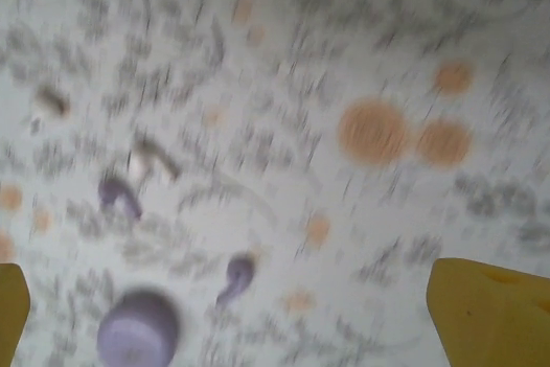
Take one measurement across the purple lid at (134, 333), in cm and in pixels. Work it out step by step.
True size ≈ 5.0 cm
Edge pixels: (97, 333), (178, 333)
Size in pixels = 178 − 97 = 81 px
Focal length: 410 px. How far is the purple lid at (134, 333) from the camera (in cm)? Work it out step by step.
Distance from the camera = focal length × true size ÷ size in pixels = 410 × 5.0 ÷ 81 = 25.3 cm
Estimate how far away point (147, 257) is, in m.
0.259
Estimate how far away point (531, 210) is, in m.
0.233
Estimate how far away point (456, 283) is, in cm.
8.3
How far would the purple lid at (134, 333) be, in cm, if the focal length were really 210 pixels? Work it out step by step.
Distance from the camera = focal length × true size ÷ size in pixels = 210 × 5.0 ÷ 81 = 13.0 cm
